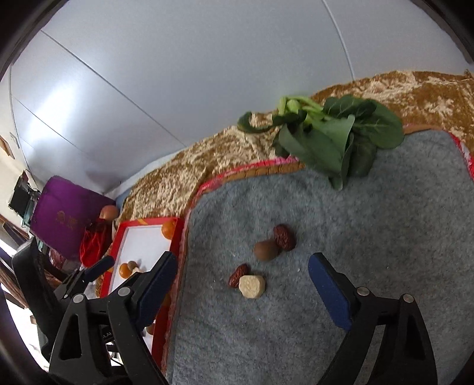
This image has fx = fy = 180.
**Tell me the x, y and z of the pale cake as seen from the camera, in cm, with x right, y down, z forward.**
(1.0, 8.8, 17.7)

